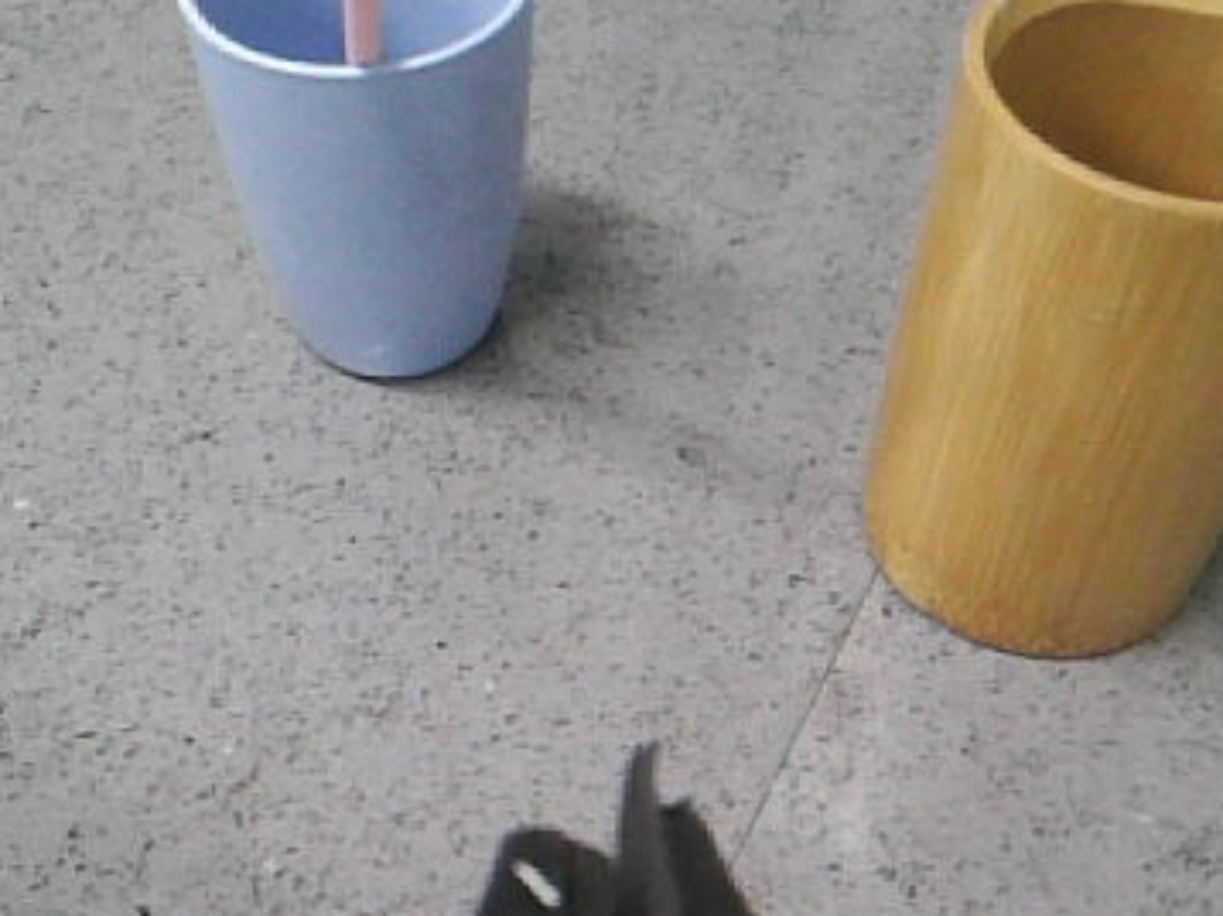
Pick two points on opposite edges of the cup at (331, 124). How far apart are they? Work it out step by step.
Physical size: about 6.8 cm
Edge pixels: (216, 124), (524, 124)
Size in the image = 524 - 216 = 308 px
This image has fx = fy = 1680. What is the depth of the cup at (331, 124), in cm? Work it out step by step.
Distance from the camera = focal length * physical size / size in the image = 1680 * 6.8 / 308 = 37.1 cm
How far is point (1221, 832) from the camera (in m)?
0.353
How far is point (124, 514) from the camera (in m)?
0.405
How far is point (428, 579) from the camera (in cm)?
39.4
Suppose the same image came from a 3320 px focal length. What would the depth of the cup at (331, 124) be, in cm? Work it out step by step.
Distance from the camera = focal length * physical size / size in the image = 3320 * 6.8 / 308 = 73.3 cm
